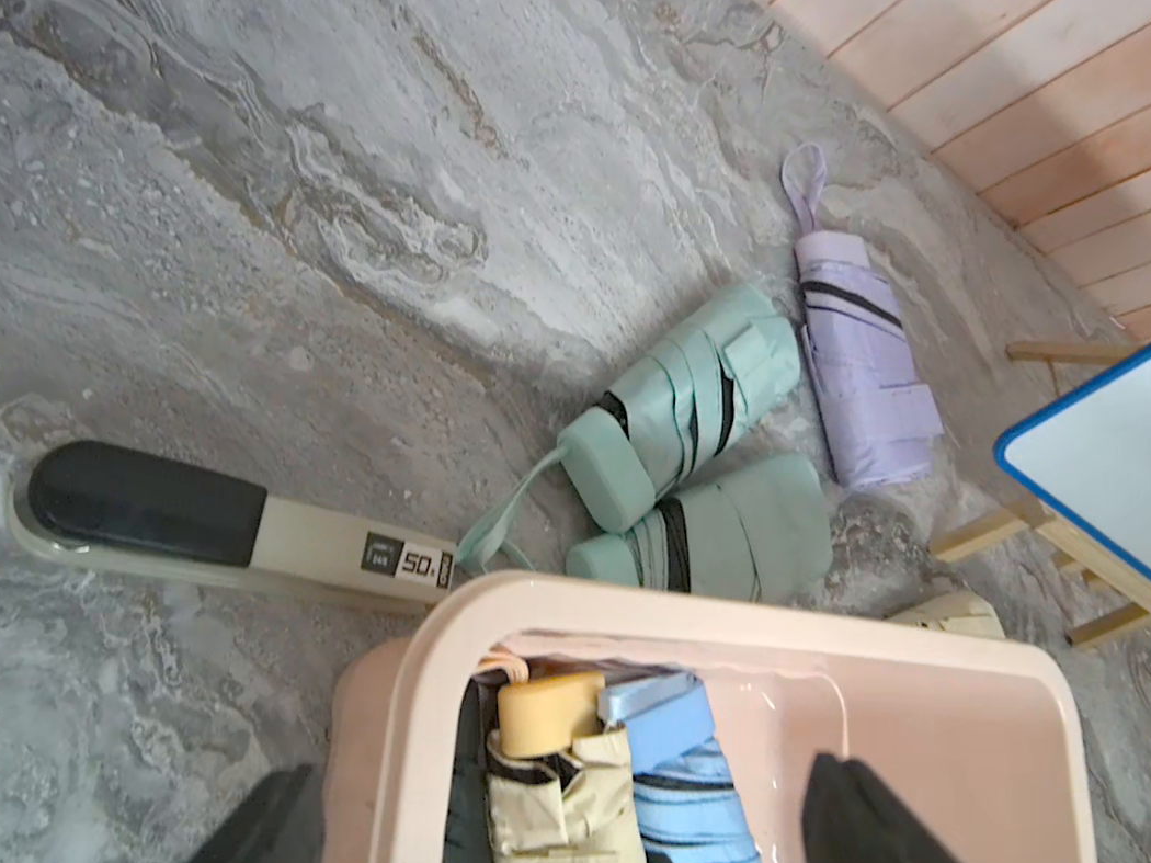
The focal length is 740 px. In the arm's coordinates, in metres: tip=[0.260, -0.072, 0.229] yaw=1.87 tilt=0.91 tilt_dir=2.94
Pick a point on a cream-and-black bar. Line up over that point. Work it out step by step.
Cream-and-black bar: pixel (118, 511)
Going straight down, the gripper lands at: (248, 678)
Error right in the picture ≈ -0.051 m
Error up in the picture ≈ 0.048 m
Picture right, in the arm's axes = (cos(yaw), sin(yaw)) = (cos(1.87), sin(1.87)) = (-0.295, 0.956)
Picture up, in the arm's axes = (-sin(yaw), cos(yaw)) = (-0.956, -0.295)
Move = error right × picture right + error up × picture up = -0.051 × (-0.295, 0.956) + 0.048 × (-0.956, -0.295) = (-0.031, -0.063) m
New position = tip + move = (0.260, -0.072) + (-0.031, -0.063) = (0.229, -0.135) m
Length of the move = √((-0.031)² + (-0.063)²) = 0.070 m
Lined up before the move (within 0.02 m)? 0.070 ≥ 0.02, so no
